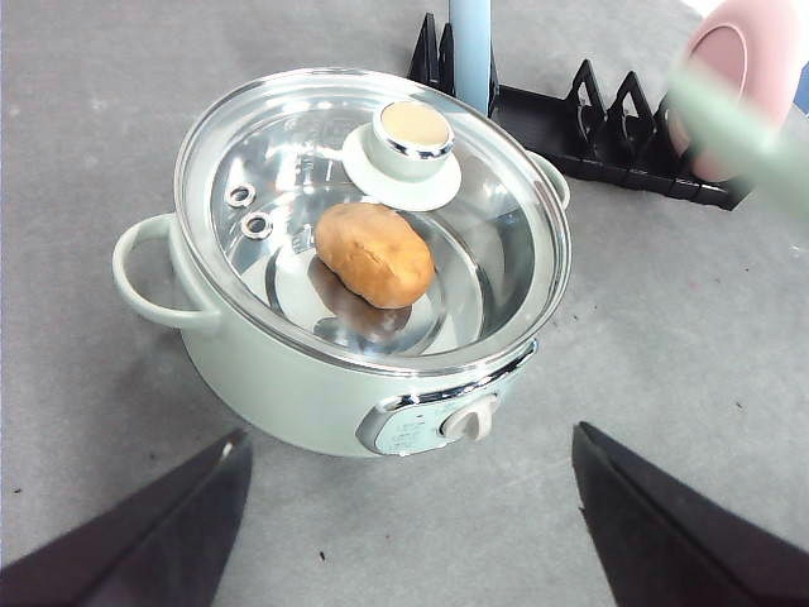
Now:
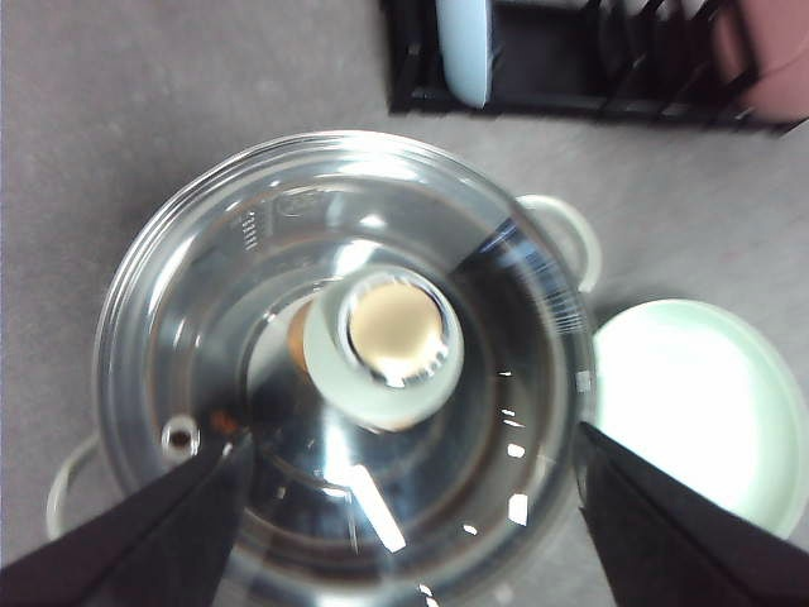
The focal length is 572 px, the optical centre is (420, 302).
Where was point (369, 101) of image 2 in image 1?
hidden
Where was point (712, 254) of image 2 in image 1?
[676, 280]
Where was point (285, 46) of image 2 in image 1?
hidden
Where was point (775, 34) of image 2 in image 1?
[713, 112]
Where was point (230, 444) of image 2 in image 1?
on the gripper
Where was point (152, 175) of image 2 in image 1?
hidden
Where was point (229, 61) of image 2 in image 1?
hidden
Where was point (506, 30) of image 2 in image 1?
[506, 107]
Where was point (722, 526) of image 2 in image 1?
on the gripper
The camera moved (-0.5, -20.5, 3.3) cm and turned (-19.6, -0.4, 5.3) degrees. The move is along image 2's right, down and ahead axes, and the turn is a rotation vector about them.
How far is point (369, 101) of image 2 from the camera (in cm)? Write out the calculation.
In image 1: hidden, so can't triangulate
Depth ≈ 48.5 cm
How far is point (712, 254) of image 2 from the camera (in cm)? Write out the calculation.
In image 1: (676, 280)
Lens distortion: small
Without the rotation = (676, 280) rotated by (19.6, 0.4, -5.3) degrees = (690, 46)
Shift in y = 46 - 254 = -208 px
Pixels from centre = 46 - 302 = -256 px
Depth = (focal length × move down - pixels from centre × move ahead) / shift = (572 × (-20.5) - (-256) × 3.3) / (-208) = (-11726 - (-844.8)) / (-208) = -10881.2 / (-208) = 52.3 cm
